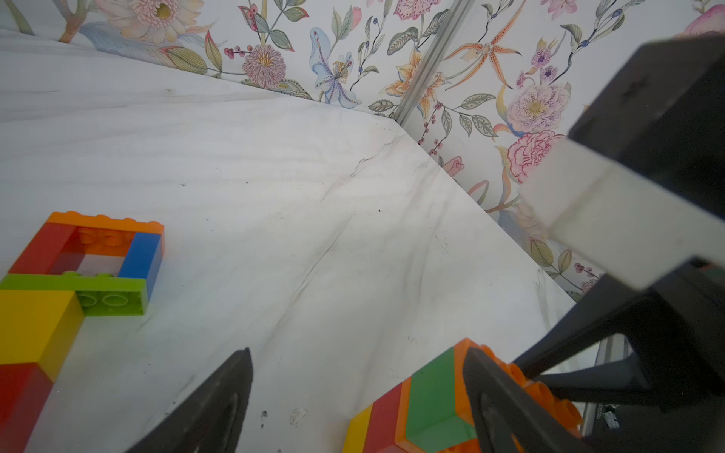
**If a depth image from this camera shows near things brighter, would the green brick at [436, 430] appear darker than the yellow brick at [363, 420]?
A. yes
B. no**
B. no

**If a radar at the camera scanned the scene, which of the yellow brick at [363, 420] or the green brick at [436, 430] would give the longer echo delay?
A. the yellow brick
B. the green brick**
A. the yellow brick

